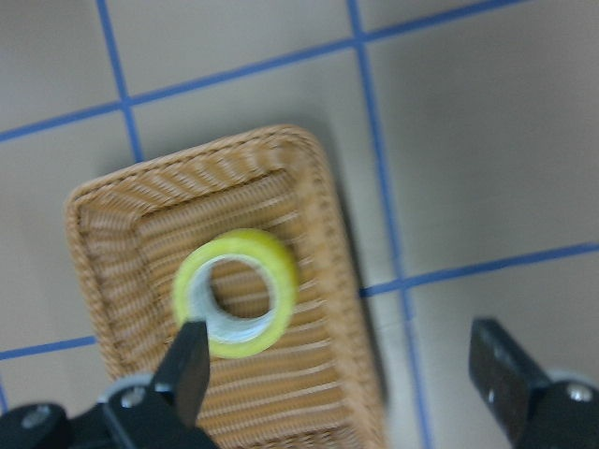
Q1. Distance of the tape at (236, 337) from the lens?
A1. ~40.5 cm

Q2. Should the TCP slide left or right to align with the basket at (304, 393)?
A2. Left

Q3. Would you need to slide right to line up with the tape? (yes/no)
A3. No

Q4. Say the depth of the basket.
A4. ~45.2 cm

